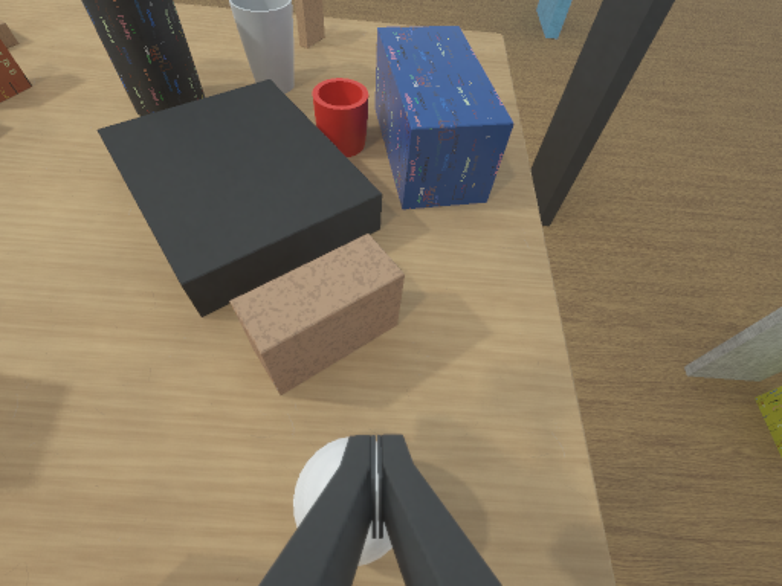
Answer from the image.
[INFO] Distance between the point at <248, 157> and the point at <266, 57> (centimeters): 14.9 cm
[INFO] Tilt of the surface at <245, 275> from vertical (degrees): 0°
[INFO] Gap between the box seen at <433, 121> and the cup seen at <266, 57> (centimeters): 8.6 cm
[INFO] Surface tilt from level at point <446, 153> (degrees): 90°
